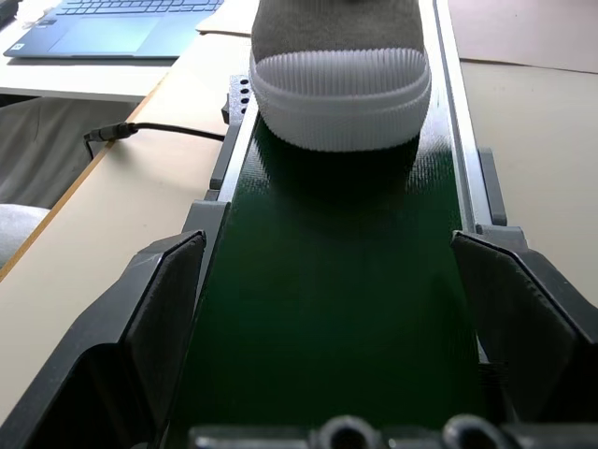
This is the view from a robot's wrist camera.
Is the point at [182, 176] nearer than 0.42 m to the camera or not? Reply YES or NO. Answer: YES.
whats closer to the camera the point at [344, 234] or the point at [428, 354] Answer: point at [428, 354]
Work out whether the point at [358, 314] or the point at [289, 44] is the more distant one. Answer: point at [289, 44]
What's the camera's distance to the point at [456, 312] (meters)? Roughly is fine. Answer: 0.10
